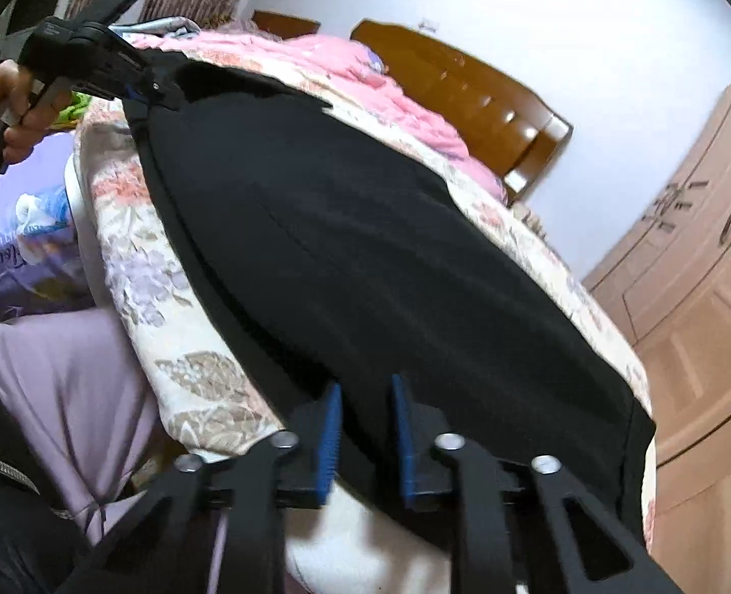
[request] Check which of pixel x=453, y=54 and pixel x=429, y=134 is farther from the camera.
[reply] pixel x=453, y=54
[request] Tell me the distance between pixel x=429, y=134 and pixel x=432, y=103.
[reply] 67 cm
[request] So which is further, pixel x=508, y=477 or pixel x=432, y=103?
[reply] pixel x=432, y=103
